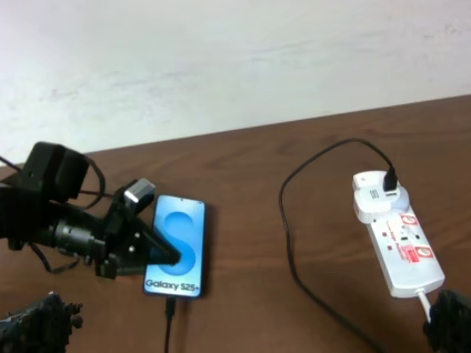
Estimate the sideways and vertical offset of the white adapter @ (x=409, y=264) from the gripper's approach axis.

right: 201 millimetres / down: 183 millimetres

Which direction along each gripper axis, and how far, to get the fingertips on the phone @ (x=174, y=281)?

left: 91 millimetres / down: 228 millimetres / forward: 317 millimetres

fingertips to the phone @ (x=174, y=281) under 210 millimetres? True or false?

false

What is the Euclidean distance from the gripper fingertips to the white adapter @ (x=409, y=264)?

400 millimetres

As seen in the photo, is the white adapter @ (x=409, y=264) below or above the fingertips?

above

